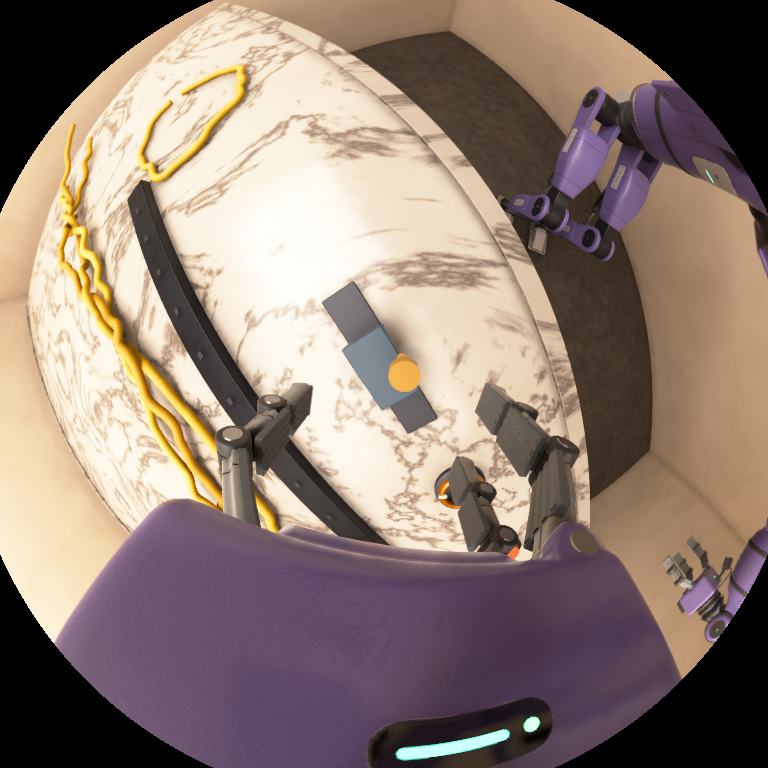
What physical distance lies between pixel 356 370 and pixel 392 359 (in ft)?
0.14

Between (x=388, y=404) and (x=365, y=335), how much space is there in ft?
0.29

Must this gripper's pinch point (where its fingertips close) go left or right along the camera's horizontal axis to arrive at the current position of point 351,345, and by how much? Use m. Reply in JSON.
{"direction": "left", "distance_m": 0.041}

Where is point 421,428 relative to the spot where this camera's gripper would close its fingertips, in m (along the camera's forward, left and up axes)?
(0.222, -0.052, -0.040)

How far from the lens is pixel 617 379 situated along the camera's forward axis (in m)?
1.11

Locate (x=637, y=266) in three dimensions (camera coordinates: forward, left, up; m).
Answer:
(0.836, -1.503, 0.696)

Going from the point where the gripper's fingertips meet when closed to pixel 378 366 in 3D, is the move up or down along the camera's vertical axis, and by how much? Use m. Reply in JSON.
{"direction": "up", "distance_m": 0.046}

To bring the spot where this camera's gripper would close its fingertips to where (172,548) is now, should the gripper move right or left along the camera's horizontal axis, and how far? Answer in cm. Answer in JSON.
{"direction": "left", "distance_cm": 2.8}

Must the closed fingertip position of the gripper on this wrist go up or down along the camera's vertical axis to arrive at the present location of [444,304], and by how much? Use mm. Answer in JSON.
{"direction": "up", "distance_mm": 128}

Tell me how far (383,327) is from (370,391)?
0.08m

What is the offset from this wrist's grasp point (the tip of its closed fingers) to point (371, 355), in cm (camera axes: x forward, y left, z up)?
(14.4, 1.8, 5.8)

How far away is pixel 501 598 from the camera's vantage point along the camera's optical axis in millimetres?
22

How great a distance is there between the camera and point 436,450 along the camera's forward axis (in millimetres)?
378

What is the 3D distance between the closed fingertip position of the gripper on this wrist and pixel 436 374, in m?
0.21

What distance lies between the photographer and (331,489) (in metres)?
0.40

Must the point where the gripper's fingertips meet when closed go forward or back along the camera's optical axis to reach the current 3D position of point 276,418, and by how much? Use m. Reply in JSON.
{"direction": "back", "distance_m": 0.039}

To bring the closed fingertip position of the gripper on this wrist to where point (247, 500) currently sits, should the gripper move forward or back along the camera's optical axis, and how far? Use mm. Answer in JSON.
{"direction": "back", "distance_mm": 85}

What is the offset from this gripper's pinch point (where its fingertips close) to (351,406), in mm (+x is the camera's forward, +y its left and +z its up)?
(214, 50, -7)

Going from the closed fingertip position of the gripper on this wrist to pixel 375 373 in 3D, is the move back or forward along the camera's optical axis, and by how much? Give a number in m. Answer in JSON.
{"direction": "forward", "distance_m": 0.150}

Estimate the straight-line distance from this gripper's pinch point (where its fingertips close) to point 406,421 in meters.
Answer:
0.21
